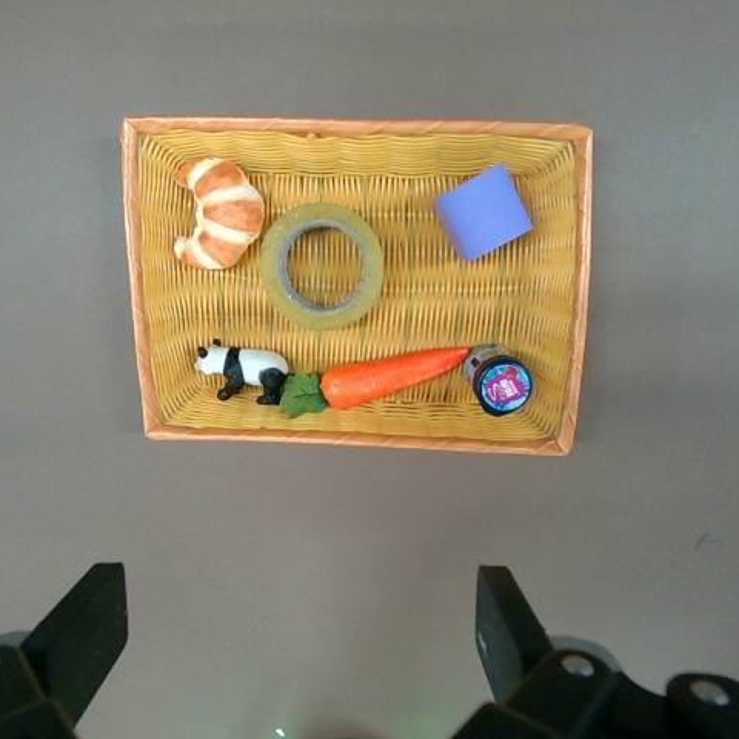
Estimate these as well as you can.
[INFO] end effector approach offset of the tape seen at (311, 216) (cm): 38
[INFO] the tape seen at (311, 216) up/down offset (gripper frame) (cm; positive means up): 17
